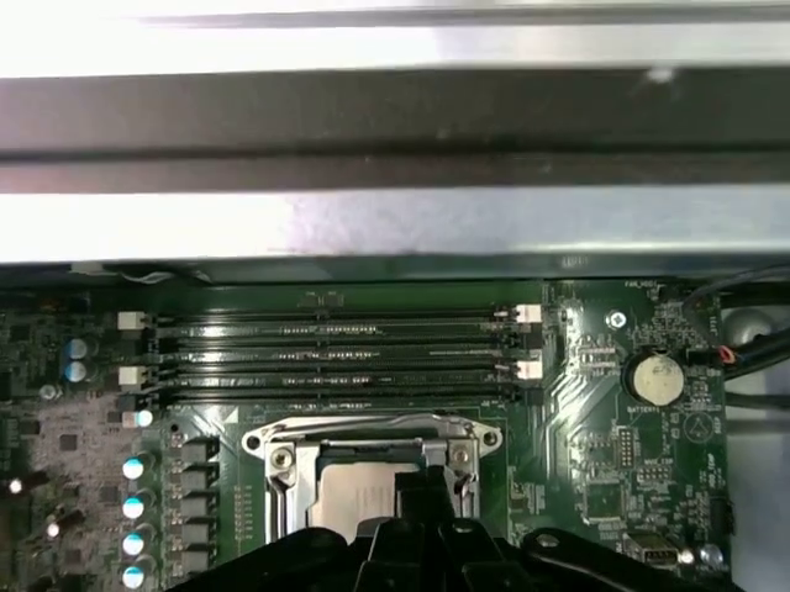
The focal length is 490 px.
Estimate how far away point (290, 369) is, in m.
0.194
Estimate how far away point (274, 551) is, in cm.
10.0
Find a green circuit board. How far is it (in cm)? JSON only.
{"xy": [593, 495], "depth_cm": 19.4}
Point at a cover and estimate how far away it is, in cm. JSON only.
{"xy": [372, 439], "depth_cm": 19.2}
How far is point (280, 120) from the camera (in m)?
0.047
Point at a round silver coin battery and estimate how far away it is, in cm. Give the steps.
Position in the image: (653, 379)
Endpoints: (634, 367), (682, 391)
Span in pixels = √((682 − 634)² + (391 − 367)²) = 54 px
Physical span ≈ 2.1 cm
Depth = focal length × physical span ÷ span in pixels = 490 × 2.1 ÷ 54 = 19.1 cm
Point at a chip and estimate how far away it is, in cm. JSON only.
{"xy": [352, 506], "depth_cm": 18.6}
